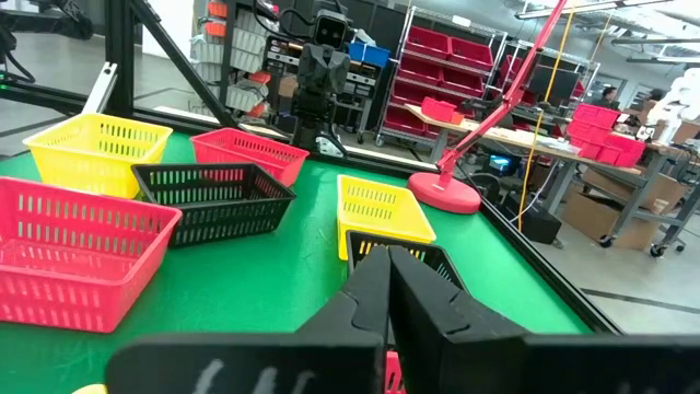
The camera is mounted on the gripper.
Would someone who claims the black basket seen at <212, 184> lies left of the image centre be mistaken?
no
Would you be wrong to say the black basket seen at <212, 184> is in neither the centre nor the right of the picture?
no
